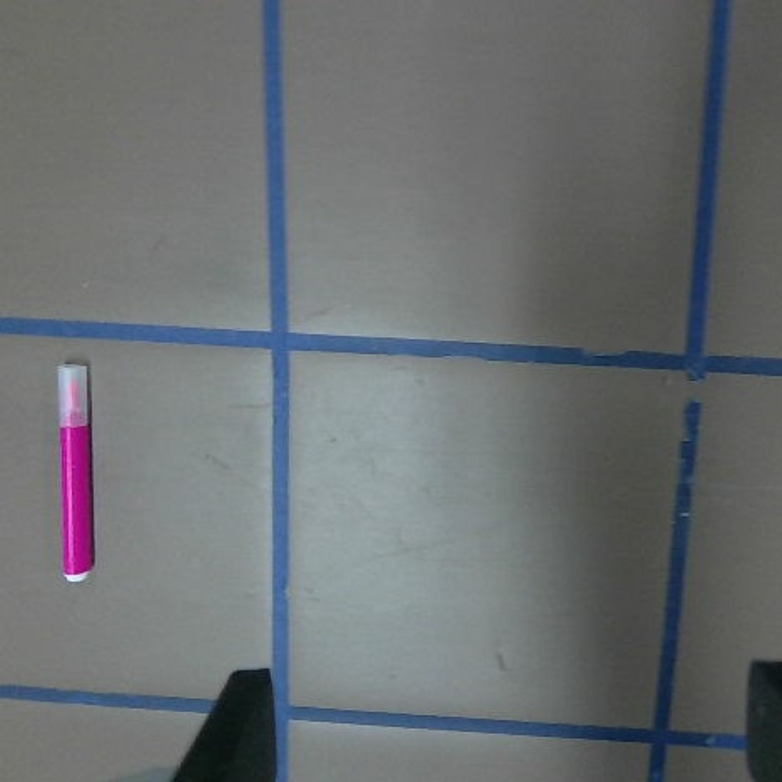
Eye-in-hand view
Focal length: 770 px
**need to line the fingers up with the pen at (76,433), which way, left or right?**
left

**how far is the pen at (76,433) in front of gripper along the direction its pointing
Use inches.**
10

